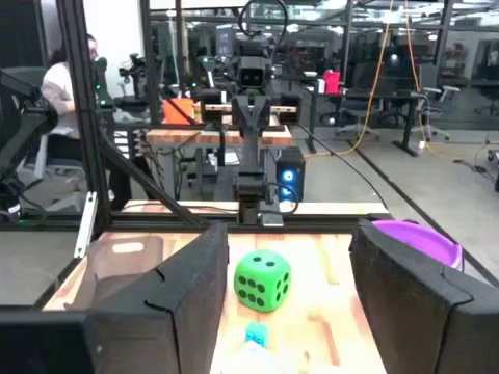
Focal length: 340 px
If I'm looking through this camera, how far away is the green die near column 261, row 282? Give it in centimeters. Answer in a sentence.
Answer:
The camera is 56 centimeters from the green die near column 261, row 282.
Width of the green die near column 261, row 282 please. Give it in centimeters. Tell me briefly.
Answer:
Something like 10 centimeters.
